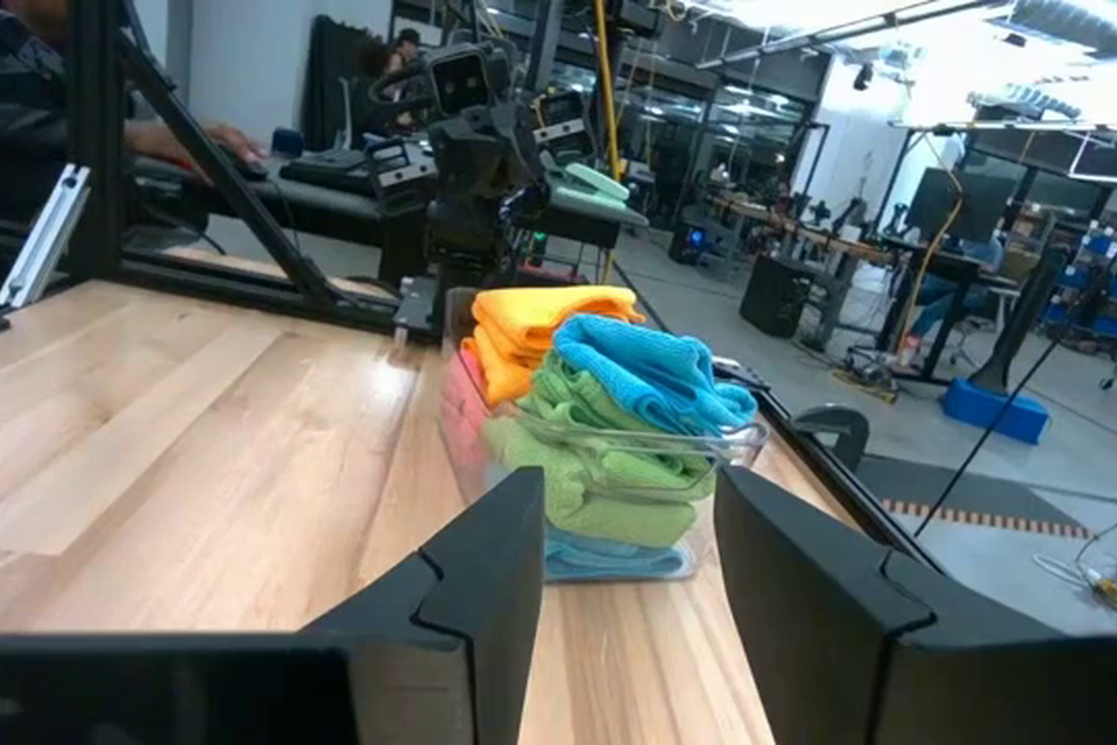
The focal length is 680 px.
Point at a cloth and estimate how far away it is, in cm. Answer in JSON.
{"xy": [596, 510], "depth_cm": 37.8}
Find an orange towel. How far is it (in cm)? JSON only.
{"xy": [520, 313], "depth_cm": 48.1}
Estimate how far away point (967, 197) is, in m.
4.320
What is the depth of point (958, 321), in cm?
450.2
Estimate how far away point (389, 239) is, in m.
1.045
